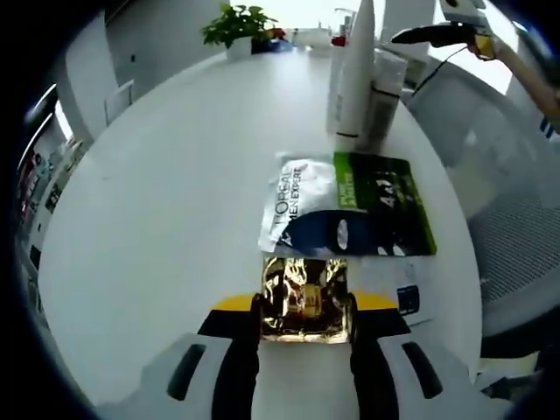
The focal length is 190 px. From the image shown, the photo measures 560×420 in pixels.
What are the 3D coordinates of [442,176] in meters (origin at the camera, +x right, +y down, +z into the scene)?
(0.192, -0.052, 0.189)

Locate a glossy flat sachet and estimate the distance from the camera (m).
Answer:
(350,204), 0.161 m

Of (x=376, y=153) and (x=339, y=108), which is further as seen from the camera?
(x=376, y=153)

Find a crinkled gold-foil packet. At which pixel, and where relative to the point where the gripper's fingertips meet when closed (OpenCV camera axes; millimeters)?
(304, 298), offset (7, 8, -4)

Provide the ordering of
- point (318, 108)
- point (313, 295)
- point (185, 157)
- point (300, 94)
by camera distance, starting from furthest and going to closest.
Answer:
point (300, 94), point (318, 108), point (185, 157), point (313, 295)

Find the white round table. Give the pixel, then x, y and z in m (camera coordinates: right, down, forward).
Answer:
[166, 192], at (-0.158, -0.027, 0.180)

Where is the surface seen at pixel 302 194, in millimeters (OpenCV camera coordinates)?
(4, -19, 169)

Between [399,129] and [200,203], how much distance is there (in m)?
0.30

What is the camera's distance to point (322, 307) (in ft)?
0.38

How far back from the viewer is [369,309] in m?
0.08

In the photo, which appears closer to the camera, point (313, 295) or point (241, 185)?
point (313, 295)

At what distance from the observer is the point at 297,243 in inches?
5.68

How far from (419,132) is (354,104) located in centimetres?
19.1

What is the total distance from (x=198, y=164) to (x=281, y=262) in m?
0.17

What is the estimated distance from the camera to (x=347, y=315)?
0.349 feet

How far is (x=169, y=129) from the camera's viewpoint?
266mm

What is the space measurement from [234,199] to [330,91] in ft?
0.55

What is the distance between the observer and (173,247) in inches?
5.68

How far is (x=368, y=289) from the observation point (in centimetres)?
12.5

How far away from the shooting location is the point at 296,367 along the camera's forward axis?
0.10 metres
